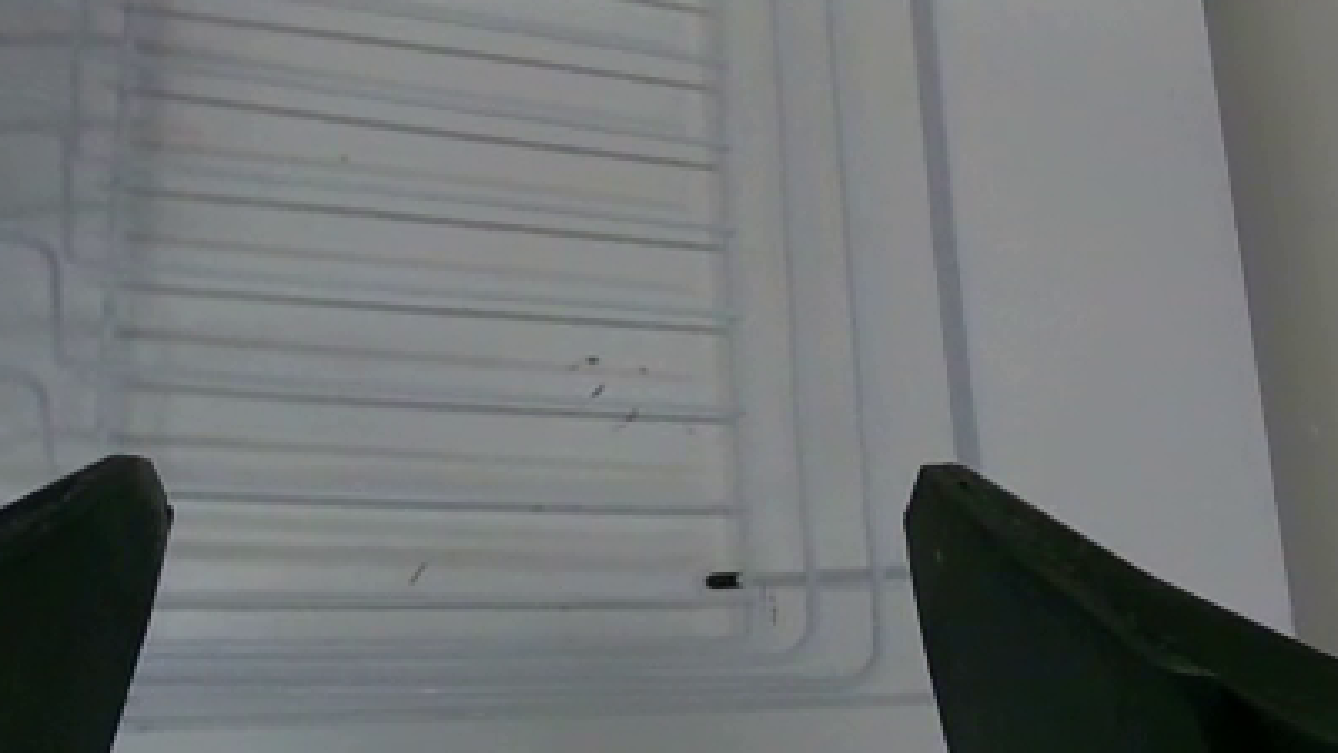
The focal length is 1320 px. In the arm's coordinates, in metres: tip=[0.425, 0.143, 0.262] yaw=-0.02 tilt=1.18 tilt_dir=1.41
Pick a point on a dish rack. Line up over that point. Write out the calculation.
Dish rack: pixel (339, 165)
Where the gripper would land: (283, 621)
Offset right in the picture ≈ 0.007 m
Offset up in the picture ≈ 0.140 m
Picture right, in the arm's axes = (cos(yaw), sin(yaw)) = (cos(-0.02), sin(-0.02)) = (1.000, -0.020)
Picture up, in the arm's axes = (-sin(yaw), cos(yaw)) = (0.020, 1.000)
Move = offset right × picture right + offset up × picture up = 0.007 × (1.000, -0.020) + 0.140 × (0.020, 1.000) = (0.010, 0.140) m
Goal = tip + move = (0.425, 0.143) + (0.010, 0.140) = (0.435, 0.283) m
Length of the move = √(0.010² + 0.140²) = 0.140 m
Lined up before the move (within 0.02 m)? 0.140 ≥ 0.02, so no
